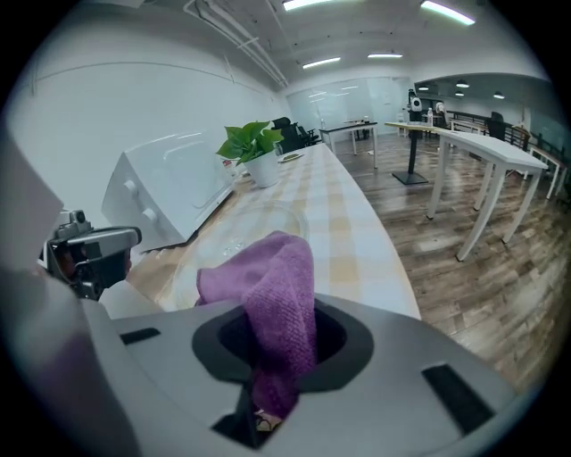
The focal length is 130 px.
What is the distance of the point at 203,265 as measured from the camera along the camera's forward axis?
20.8cm

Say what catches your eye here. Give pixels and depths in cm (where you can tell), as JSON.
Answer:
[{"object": "plate", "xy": [260, 226], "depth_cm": 24.7}, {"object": "cloth", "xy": [278, 299]}]

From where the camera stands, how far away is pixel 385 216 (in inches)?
44.98

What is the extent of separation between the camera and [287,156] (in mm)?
711

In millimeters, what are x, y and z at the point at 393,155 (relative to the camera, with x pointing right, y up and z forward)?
(2287, 1472, 2145)

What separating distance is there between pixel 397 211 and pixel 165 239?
1695mm

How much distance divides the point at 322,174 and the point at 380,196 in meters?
1.48

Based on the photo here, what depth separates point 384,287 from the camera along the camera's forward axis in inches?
3.93

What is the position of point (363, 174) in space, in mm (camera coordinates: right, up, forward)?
(1286, 840, 1910)

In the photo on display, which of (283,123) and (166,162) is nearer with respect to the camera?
(166,162)

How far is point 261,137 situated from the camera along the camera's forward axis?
318 millimetres

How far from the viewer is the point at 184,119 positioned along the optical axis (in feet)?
2.90

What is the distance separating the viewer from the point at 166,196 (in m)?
0.24

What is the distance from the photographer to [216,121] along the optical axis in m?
1.29

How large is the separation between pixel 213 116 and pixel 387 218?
7.330 feet

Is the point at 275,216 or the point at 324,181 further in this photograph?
the point at 324,181

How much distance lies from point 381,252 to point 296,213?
14.6cm
